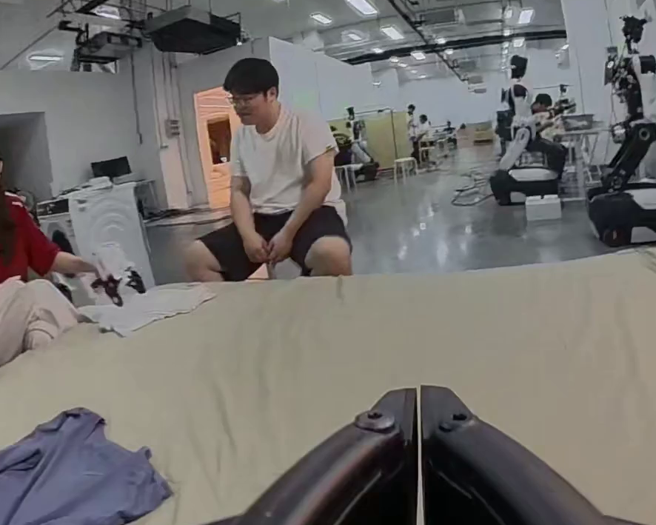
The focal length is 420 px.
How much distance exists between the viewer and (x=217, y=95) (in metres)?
7.391

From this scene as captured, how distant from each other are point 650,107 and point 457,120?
485.1 cm

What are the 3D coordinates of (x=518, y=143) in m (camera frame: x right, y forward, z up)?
(1.877, 3.763, 1.181)

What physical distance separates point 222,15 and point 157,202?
3.567 metres

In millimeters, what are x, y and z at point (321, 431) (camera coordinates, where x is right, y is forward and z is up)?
(-17, 594, -246)

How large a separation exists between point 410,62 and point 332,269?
21.300 ft

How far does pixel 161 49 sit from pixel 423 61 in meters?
4.738

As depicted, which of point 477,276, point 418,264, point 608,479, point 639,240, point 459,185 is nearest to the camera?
point 608,479

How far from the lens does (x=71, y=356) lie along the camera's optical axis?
97.6 cm

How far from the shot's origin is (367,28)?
7076 mm

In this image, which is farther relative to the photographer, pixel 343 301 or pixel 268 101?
pixel 268 101

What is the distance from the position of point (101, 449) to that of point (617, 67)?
298.9cm

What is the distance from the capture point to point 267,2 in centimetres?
686.2

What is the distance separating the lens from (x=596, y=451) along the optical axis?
0.407m

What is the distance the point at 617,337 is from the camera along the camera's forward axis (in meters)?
0.609

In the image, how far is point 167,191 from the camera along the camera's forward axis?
7.460m

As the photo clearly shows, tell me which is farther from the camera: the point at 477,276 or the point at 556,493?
the point at 477,276

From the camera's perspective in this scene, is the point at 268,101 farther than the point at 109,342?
Yes

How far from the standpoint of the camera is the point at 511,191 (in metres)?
3.780

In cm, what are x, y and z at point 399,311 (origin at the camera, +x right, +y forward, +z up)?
(15.9, 94.3, -11.2)

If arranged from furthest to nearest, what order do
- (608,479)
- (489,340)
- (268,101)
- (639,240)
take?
(639,240) → (268,101) → (489,340) → (608,479)

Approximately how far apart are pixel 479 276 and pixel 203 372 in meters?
0.704

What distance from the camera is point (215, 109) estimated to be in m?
7.476
